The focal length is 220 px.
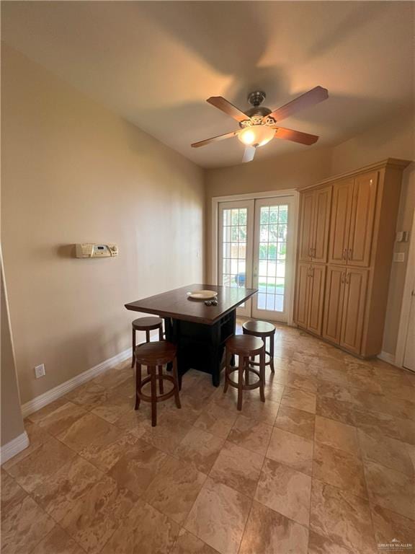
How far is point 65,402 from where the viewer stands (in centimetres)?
202

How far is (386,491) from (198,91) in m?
3.27

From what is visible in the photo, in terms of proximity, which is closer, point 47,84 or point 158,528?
point 158,528

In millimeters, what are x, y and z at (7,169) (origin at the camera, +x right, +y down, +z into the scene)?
(-1495, -800, 1656)

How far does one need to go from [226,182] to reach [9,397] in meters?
4.05

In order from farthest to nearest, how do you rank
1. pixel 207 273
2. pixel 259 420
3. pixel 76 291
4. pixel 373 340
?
pixel 207 273 → pixel 373 340 → pixel 76 291 → pixel 259 420

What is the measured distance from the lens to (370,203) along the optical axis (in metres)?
2.49

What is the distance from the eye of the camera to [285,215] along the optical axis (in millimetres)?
3744

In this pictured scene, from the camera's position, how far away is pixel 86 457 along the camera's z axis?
149 cm

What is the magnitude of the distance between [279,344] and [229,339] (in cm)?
137

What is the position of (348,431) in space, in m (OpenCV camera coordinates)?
(1.08, 1.18, 1.70)

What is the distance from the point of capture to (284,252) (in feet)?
12.5

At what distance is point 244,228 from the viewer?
13.5 feet

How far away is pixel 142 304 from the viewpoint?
2.07m

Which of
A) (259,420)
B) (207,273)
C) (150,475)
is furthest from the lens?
(207,273)

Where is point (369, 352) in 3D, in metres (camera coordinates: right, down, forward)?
(1.98, 0.92, 2.70)

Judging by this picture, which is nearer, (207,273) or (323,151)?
(323,151)

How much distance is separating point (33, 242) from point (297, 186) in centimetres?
356

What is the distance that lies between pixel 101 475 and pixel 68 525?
253 mm

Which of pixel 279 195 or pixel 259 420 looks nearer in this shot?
pixel 259 420

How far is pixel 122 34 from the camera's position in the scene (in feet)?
5.00

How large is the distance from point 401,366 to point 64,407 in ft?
11.6

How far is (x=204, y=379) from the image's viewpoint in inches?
94.0
